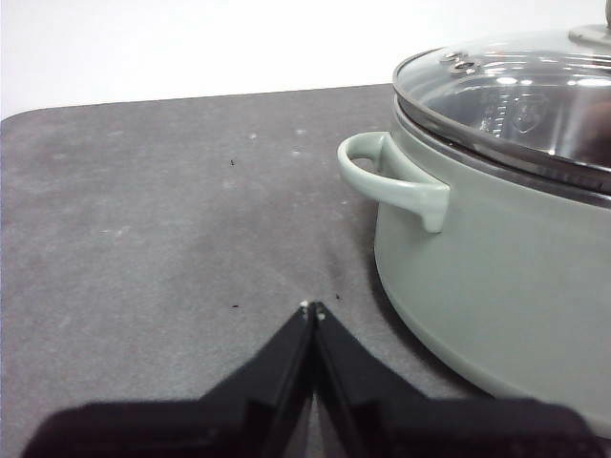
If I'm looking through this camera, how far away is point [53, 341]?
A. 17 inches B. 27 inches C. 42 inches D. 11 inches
D
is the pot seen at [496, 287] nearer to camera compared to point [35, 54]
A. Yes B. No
A
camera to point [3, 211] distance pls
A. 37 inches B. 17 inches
B
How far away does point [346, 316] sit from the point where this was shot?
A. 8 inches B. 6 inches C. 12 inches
C
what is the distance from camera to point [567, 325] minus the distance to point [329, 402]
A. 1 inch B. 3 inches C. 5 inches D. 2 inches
B
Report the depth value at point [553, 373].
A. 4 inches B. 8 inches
B
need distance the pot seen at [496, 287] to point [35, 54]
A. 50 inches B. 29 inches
B
